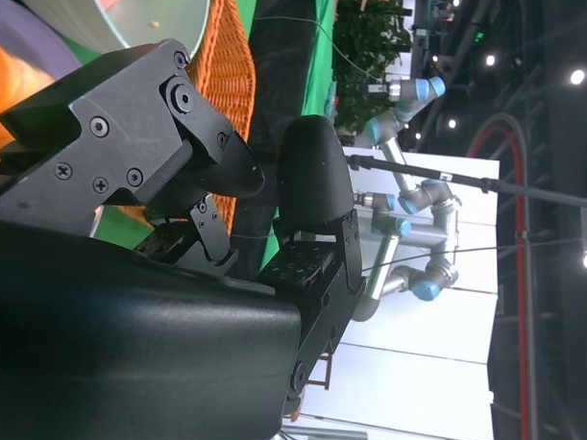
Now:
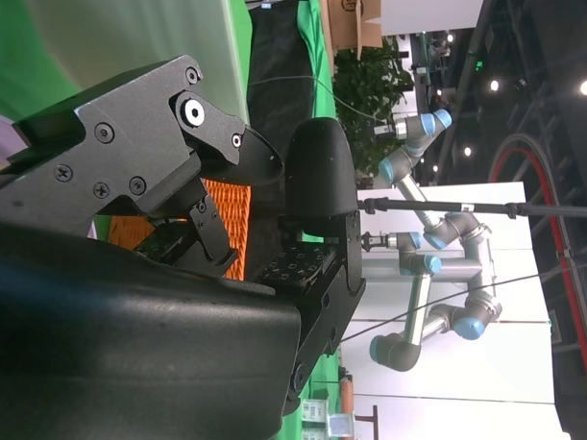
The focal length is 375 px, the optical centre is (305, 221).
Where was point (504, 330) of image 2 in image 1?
[456, 296]
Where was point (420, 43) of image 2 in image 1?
[425, 2]
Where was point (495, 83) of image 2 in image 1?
[491, 58]
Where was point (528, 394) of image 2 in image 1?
[467, 353]
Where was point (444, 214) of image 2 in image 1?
[421, 181]
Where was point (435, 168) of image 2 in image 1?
[418, 136]
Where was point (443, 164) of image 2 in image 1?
[426, 133]
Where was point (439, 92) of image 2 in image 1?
[435, 58]
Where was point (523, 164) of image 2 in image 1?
[502, 144]
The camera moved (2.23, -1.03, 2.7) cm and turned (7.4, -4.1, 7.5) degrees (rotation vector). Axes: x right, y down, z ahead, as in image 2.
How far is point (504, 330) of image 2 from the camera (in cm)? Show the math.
In image 1: (456, 296)
Lens distortion: small
Corrected for the turn = (456, 296) rotated by (-7.4, 4.1, -7.5) degrees = (506, 327)
Disparity in y = 327 - 330 = -3 px, too small to triangulate
Estimated depth: about 167.9 cm
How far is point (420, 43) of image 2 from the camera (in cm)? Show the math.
In image 1: (425, 2)
Lens distortion: small
Corrected for the turn = (425, 2) rotated by (-7.4, 4.1, -7.5) degrees = (421, 44)
Disparity in x = 421 - 420 = 1 px, too small to triangulate
Estimated depth: about 546.2 cm
